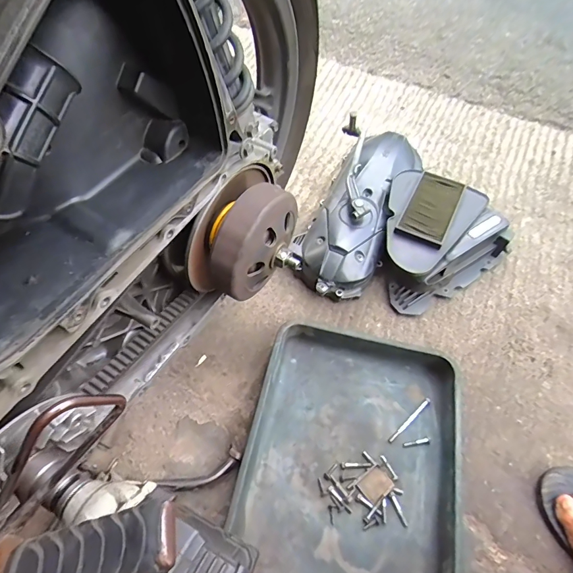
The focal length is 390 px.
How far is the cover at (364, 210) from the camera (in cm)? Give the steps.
Edge pixels: (390, 132), (321, 295)
Real size: about 33.2 cm
Size in the image = sqrt((390 - 321)^2 + (295 - 132)^2) = 177 px
Depth = focal length * real size / size in the image = 390 * 33.2 / 177 = 73.2 cm
